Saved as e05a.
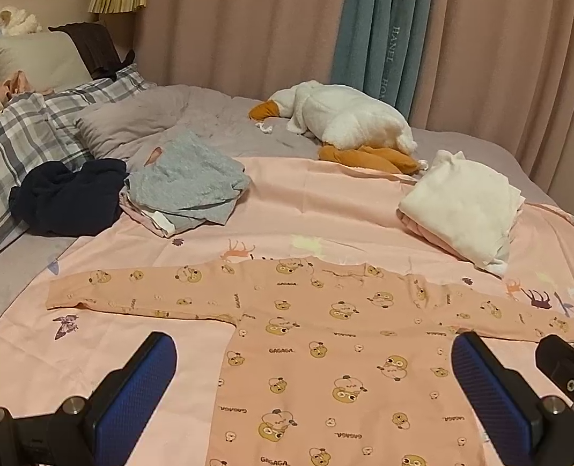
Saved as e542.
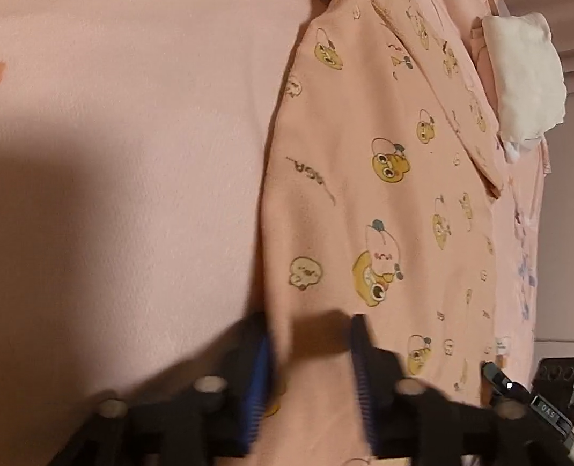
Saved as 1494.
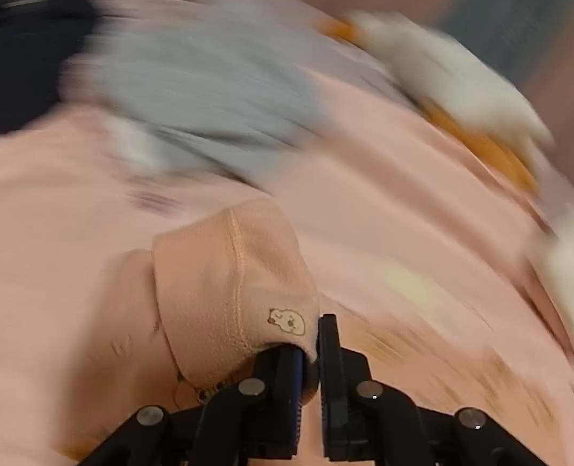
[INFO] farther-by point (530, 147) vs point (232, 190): 0.193 m.
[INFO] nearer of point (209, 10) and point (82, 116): Point (82, 116).
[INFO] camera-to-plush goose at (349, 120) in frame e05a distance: 0.909 m.
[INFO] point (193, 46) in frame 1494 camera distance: 0.337 m.
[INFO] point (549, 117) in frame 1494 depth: 0.890 m.
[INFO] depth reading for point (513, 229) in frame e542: 0.518 m.
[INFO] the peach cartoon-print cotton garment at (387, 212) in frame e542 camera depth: 0.178 m.
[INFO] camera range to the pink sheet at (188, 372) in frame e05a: 0.399 m.
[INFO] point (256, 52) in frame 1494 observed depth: 0.367 m.
